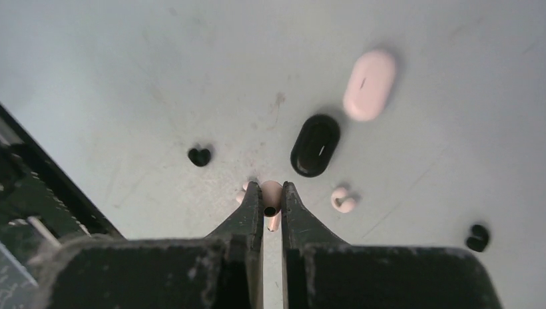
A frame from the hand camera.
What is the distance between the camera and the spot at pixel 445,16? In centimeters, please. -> The spot at pixel 445,16 sits about 26.8 cm away.
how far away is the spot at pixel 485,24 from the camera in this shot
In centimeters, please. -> 26.4 cm, roughly.
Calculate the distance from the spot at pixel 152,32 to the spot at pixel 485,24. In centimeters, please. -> Straight line: 34.0 cm.
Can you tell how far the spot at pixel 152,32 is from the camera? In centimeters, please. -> Maybe 32.1 cm.
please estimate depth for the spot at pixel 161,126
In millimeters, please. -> It's 336 mm away.
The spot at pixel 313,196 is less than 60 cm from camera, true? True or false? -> true
